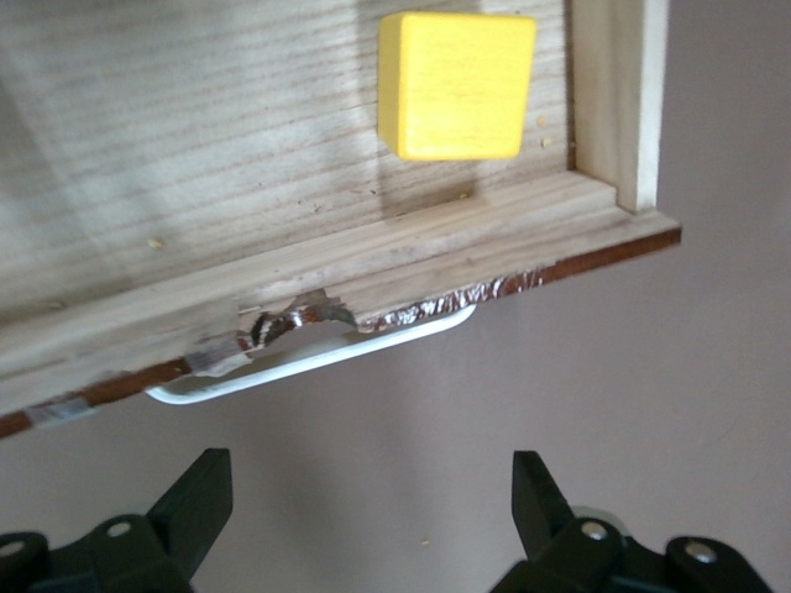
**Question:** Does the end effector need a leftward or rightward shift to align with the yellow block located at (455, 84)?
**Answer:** Right

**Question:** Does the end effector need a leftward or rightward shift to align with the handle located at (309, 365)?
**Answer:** Left

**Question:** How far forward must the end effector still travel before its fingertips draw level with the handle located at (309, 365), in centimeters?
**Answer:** 7.7 cm

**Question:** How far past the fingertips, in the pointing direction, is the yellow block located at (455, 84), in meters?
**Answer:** 0.019 m

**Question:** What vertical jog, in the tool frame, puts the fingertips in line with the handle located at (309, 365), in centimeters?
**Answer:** Up 2.4 cm

